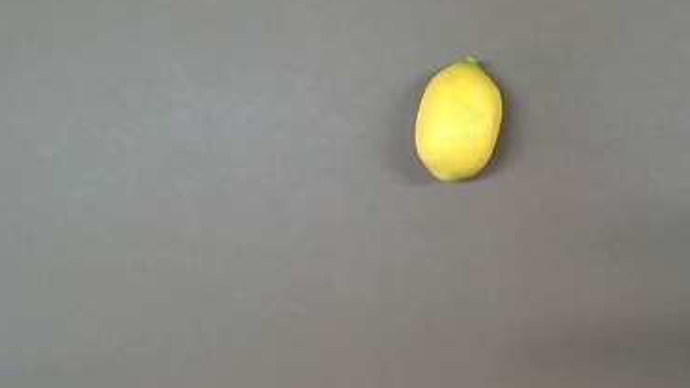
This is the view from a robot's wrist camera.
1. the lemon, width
6.1 cm
